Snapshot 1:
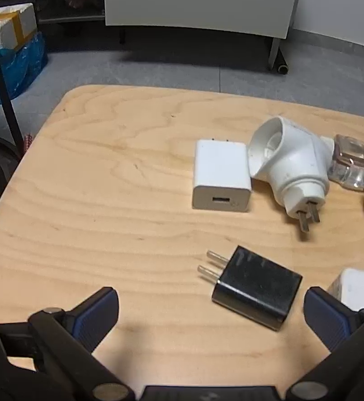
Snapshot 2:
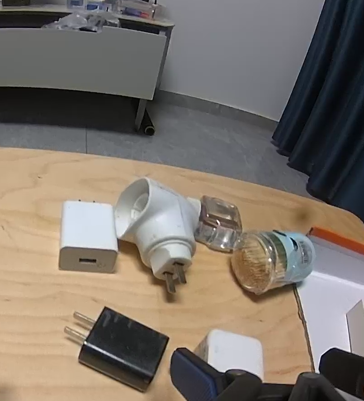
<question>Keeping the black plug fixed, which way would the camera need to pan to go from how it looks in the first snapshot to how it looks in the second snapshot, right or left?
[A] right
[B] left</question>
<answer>A</answer>
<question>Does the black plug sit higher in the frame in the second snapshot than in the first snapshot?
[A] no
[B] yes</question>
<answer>A</answer>
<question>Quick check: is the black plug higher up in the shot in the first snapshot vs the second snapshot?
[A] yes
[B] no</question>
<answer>A</answer>
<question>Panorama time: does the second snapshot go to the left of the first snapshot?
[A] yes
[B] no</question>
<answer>B</answer>
